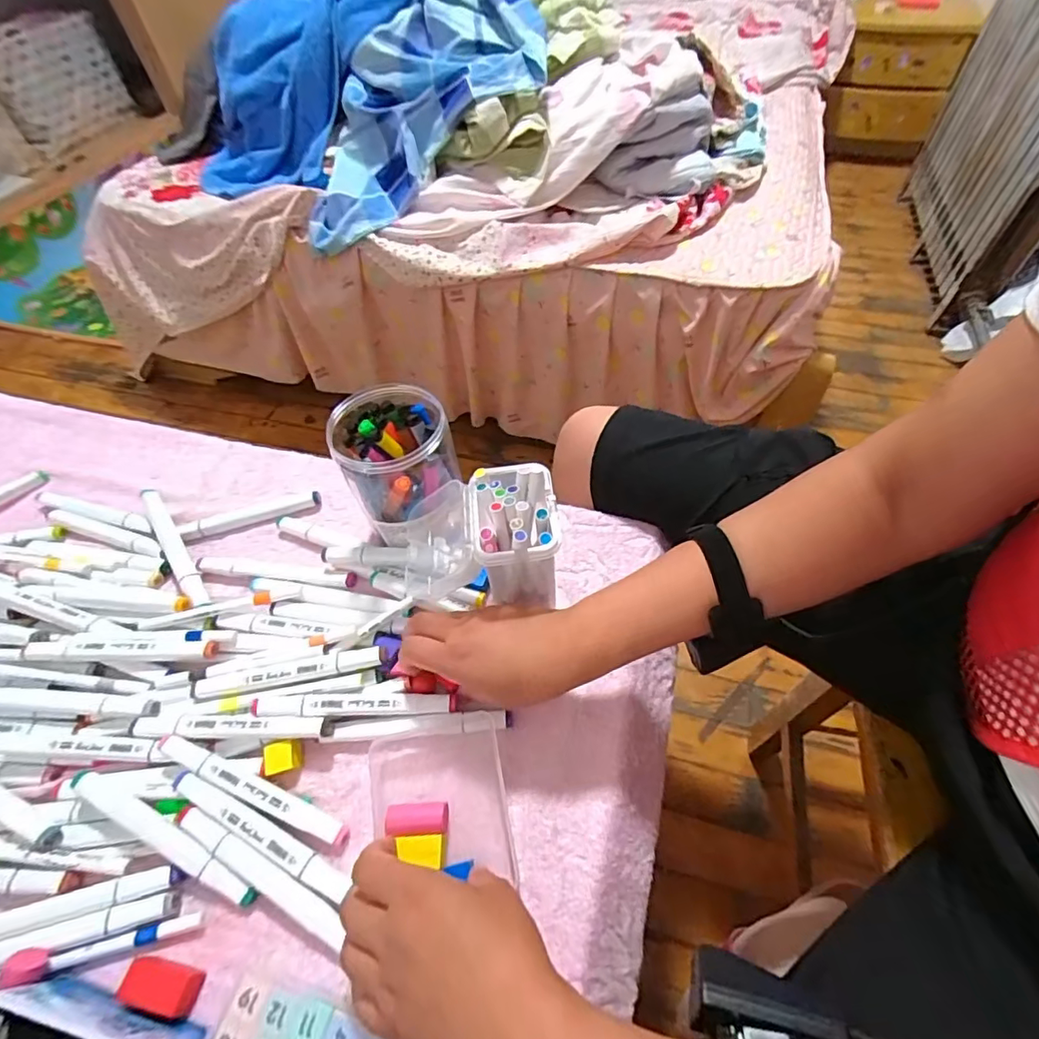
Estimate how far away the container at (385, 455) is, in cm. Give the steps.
Opposite edges: (330, 413), (406, 543)
Real span ≈ 13.7 cm
Span in pixels = √((406 - 330)² + (543 - 413)²) = 151 px
Focal length ≈ 530 px
Depth = focal length · real span / span in pixels = 530 · 13.7 / 151 = 48.1 cm
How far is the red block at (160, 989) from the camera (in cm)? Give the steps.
Opposite edges: (123, 976), (196, 1002)
Real span ≈ 4.9 cm
Span in pixels = √((196 - 123)² + (1002 - 976)²) = 77 px
Depth = focal length · real span / span in pixels = 530 · 4.9 / 77 = 33.7 cm
